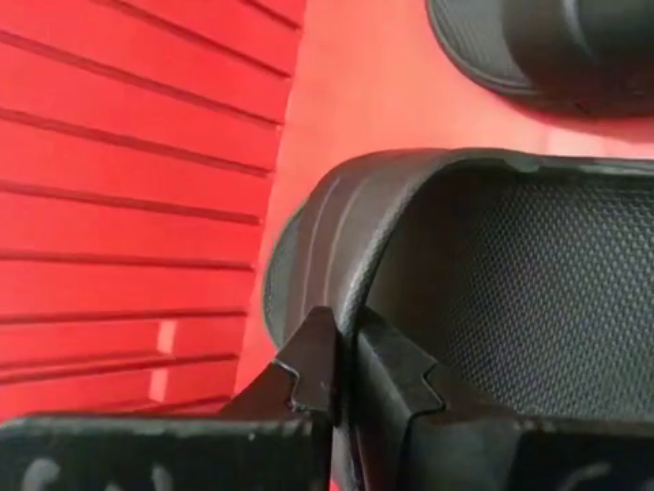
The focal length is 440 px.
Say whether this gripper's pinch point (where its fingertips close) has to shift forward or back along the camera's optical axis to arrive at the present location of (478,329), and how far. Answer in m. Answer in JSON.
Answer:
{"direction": "forward", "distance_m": 0.041}

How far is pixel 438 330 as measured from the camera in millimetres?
155

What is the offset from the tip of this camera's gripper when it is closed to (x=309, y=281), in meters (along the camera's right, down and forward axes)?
(-0.008, -0.010, 0.018)

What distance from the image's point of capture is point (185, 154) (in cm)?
25.6

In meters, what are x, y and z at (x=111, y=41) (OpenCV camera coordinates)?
(-0.110, -0.104, 0.217)

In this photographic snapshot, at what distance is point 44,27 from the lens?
197 mm

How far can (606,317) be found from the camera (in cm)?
13.7

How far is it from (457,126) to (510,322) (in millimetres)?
106

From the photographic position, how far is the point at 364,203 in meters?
0.111

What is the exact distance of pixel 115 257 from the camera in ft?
0.787

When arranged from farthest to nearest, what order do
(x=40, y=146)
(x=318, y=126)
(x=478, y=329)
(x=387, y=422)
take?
(x=318, y=126) → (x=40, y=146) → (x=478, y=329) → (x=387, y=422)

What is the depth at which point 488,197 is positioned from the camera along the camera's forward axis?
14.8cm

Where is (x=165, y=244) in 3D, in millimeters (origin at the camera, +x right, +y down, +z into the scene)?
(-97, 0, 258)

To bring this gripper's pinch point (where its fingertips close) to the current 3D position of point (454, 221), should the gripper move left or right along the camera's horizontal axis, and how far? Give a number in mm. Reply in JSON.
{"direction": "right", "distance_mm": 40}

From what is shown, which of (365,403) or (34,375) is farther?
(34,375)

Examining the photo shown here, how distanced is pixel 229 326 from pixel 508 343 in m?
0.199

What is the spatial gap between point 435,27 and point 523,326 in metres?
0.146

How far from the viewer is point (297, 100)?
290mm

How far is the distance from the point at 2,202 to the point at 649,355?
0.857ft

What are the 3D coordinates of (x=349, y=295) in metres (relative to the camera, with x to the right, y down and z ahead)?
(0.005, 0.010, 0.092)

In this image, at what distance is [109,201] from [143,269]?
0.146ft

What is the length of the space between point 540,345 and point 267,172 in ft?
0.664

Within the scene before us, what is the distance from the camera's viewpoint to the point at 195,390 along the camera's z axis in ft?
0.951

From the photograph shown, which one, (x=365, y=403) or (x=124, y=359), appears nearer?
(x=365, y=403)

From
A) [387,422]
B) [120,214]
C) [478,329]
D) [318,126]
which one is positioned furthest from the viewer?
[318,126]

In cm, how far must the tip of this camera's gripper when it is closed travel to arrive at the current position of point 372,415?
3.6
